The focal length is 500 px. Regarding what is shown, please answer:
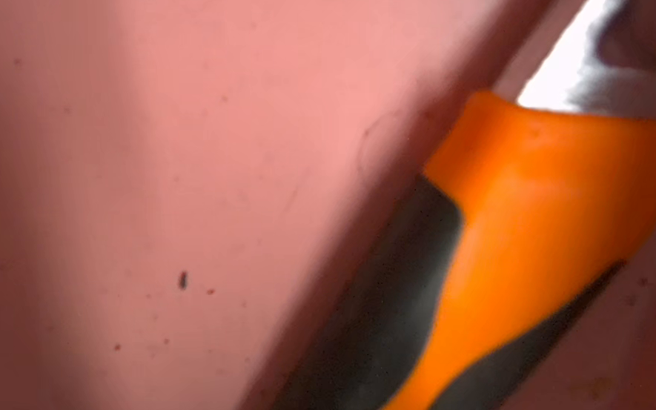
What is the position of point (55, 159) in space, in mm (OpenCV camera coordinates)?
(-38, -6, 66)

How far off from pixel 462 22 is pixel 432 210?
0.077 ft

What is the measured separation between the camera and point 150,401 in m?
0.085

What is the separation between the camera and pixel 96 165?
0.067m

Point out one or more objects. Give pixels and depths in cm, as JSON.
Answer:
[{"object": "wrench", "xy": [448, 307], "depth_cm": 6.9}]

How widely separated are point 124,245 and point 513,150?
0.055 metres

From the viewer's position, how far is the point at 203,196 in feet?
0.235

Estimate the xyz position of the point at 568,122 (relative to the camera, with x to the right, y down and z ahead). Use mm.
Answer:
(29, -9, 64)

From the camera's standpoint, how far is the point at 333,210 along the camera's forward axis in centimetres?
7.6

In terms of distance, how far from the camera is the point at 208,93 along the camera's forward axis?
0.066 metres

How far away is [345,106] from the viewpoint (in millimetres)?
70

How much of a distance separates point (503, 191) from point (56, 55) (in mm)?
59

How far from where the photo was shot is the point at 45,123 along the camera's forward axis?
0.210ft

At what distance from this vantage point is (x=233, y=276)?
0.257 feet
